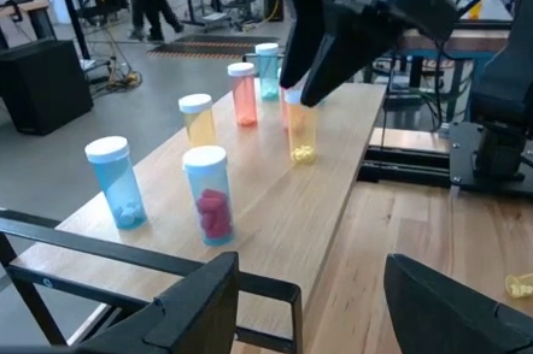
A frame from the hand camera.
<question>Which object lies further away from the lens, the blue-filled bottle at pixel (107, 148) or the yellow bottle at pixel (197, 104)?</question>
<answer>yellow bottle</answer>
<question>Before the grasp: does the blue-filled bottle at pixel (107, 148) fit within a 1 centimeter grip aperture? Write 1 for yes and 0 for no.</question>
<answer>0</answer>
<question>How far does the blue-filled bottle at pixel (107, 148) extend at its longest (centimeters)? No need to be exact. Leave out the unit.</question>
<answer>6</answer>
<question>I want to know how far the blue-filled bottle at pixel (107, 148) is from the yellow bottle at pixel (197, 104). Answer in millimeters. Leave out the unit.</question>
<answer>87</answer>
